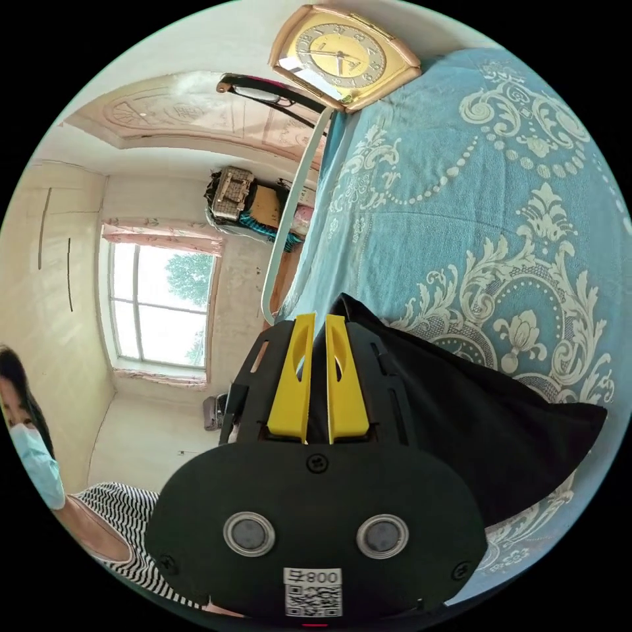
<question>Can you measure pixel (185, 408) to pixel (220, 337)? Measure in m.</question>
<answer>1.57</answer>
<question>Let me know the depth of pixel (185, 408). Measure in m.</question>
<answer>2.59</answer>
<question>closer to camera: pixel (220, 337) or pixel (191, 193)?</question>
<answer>pixel (191, 193)</answer>
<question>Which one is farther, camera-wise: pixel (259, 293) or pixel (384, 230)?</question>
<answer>pixel (259, 293)</answer>
